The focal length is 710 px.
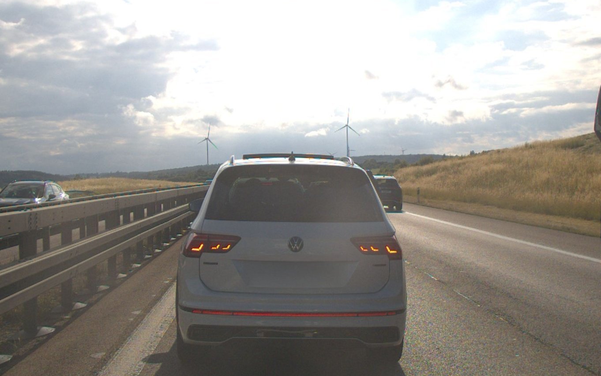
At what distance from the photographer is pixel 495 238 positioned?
18.9 metres

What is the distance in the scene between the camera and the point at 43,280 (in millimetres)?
6524

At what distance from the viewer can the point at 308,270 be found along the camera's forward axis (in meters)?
5.04

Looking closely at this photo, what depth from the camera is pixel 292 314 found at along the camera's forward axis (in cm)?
504

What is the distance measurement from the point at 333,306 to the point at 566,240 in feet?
49.4

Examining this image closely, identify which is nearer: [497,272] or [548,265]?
[497,272]

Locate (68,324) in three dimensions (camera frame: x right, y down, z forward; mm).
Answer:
(-2521, 1412, 7680)

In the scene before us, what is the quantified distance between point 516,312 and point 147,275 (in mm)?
5556

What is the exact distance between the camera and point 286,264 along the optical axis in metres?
5.05

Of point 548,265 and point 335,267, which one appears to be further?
point 548,265

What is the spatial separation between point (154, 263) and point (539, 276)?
6.58 metres

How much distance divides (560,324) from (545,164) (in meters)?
51.5

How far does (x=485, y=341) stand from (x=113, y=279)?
5.77 m

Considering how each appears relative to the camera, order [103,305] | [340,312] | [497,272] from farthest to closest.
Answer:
[497,272] → [103,305] → [340,312]

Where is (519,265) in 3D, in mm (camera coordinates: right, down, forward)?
(3846, 1299, 12696)

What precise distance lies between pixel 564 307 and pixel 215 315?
517cm

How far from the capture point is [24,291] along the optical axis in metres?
5.93

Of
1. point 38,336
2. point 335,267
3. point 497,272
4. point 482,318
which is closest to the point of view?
point 335,267

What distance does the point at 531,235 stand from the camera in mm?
19993

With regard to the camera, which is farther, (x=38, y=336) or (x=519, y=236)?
(x=519, y=236)

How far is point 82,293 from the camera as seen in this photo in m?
9.77

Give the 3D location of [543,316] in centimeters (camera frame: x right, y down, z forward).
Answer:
(266, 134, 795)

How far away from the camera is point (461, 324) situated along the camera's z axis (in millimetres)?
7453
